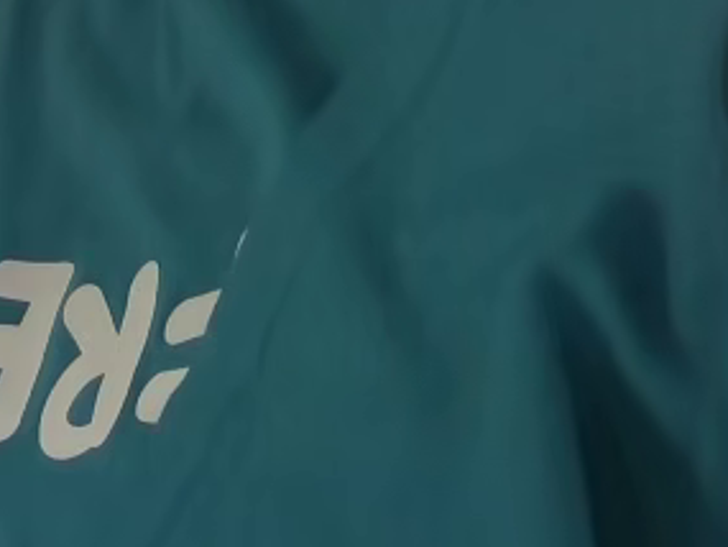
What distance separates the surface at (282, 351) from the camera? 0.313 m.
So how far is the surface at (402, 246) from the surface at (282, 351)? Roughly 0.033 m.
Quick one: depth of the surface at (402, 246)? I'd say 0.307 m.
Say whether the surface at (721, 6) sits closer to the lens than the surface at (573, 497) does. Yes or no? No.
